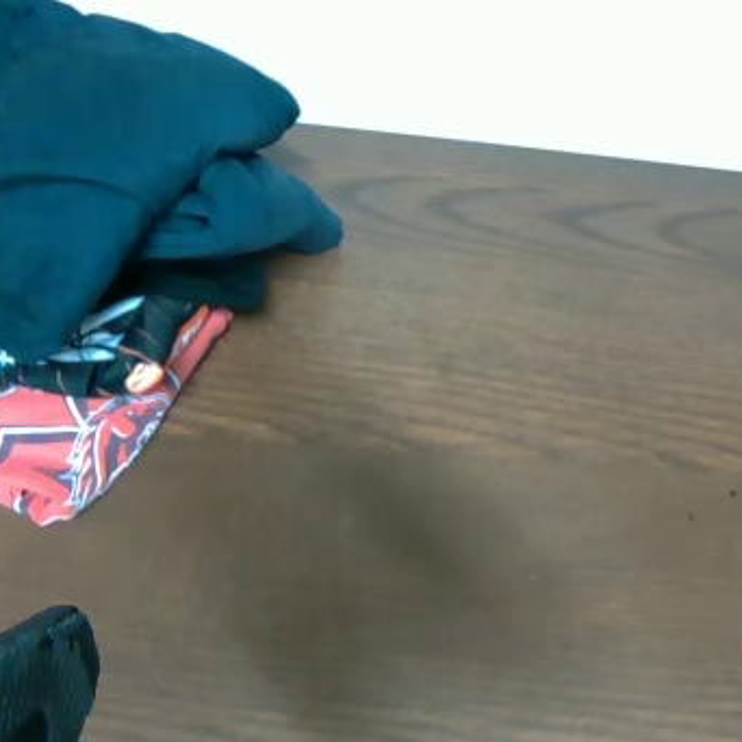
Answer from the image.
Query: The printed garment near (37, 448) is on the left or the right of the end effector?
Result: left
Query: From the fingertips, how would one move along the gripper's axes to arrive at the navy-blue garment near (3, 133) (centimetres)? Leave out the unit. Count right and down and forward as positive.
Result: (-20.9, -3.6, 29.1)
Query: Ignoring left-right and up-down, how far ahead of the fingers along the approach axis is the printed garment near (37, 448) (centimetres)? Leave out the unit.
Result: 27.3
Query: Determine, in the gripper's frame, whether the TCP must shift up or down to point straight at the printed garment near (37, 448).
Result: down
